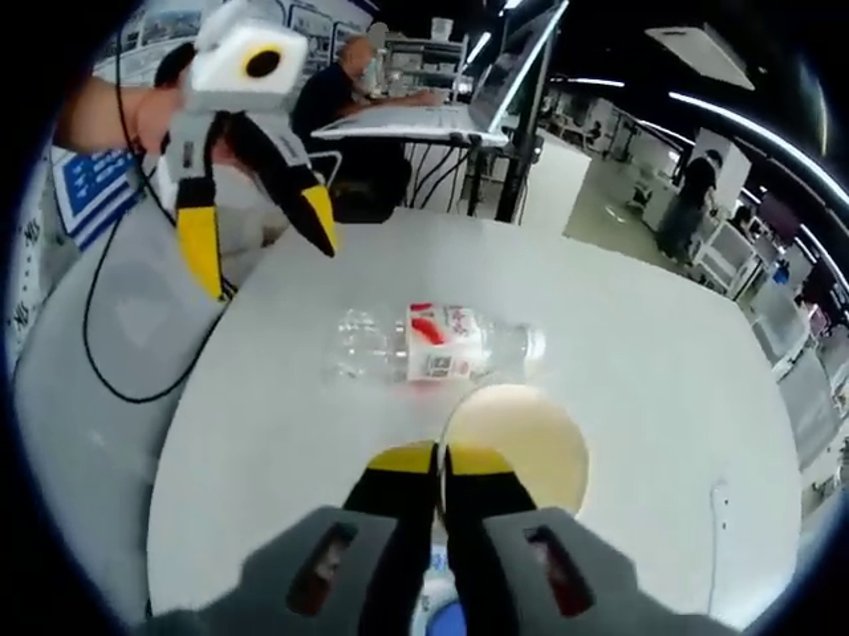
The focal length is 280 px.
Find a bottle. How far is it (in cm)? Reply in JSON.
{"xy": [438, 341], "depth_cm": 19.1}
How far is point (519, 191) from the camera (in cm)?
50.1
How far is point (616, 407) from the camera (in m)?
0.228
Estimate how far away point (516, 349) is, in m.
0.214
